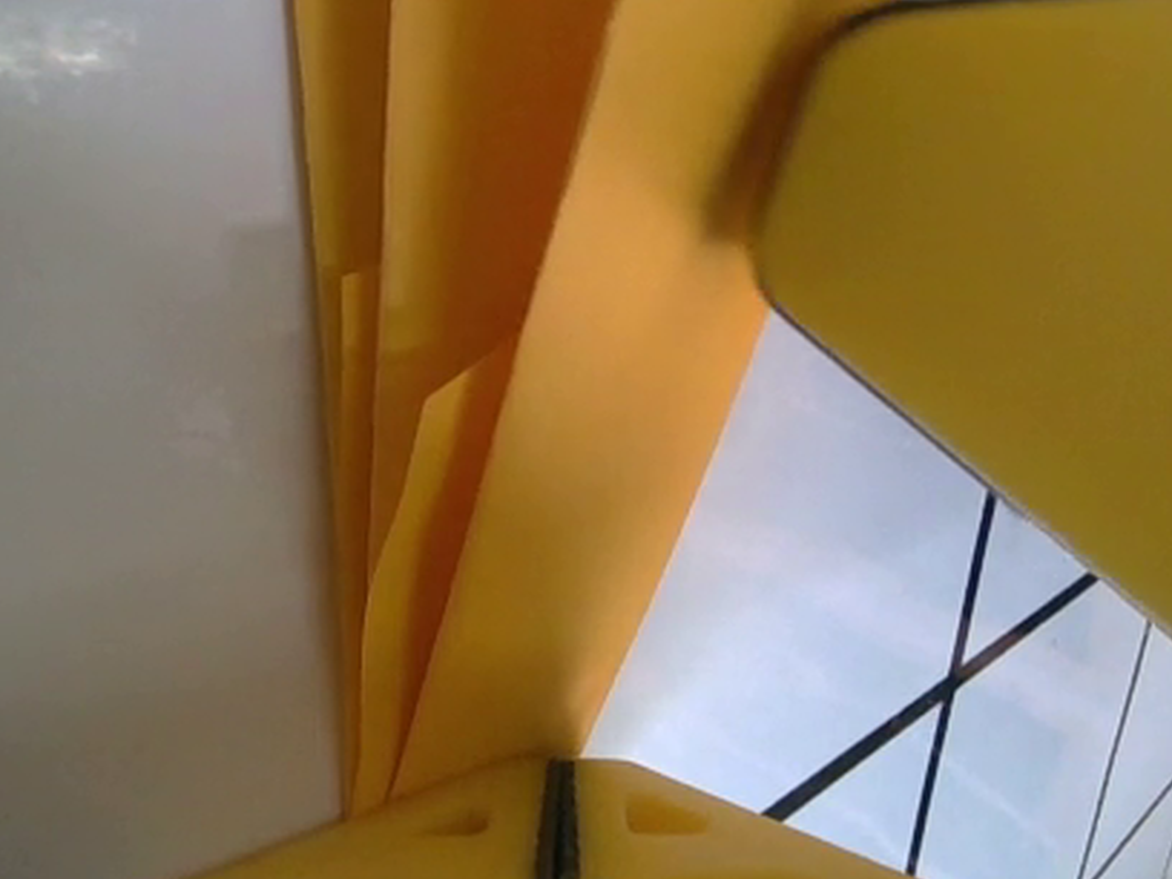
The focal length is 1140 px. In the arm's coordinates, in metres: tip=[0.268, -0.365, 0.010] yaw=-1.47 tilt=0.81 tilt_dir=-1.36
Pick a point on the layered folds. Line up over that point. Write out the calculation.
Layered folds: pixel (492, 136)
Going straight down, the gripper lands at: (535, 798)
Offset right in the picture ≈ -0.008 m
Offset up in the picture ≈ 0.056 m
Picture right, in the arm's axes = (cos(yaw), sin(yaw)) = (cos(-1.47), sin(-1.47)) = (0.101, -0.995)
Picture up, in the arm's axes = (-sin(yaw), cos(yaw)) = (0.995, 0.101)
Move = offset right × picture right + offset up × picture up = -0.008 × (0.101, -0.995) + 0.056 × (0.995, 0.101) = (0.055, 0.014) m
New position = tip + move = (0.268, -0.365) + (0.055, 0.014) = (0.323, -0.351) m
Length of the move = √(0.055² + 0.014²) = 0.057 m
Already lined up (within 0.02 m)? 0.057 ≥ 0.02, so no
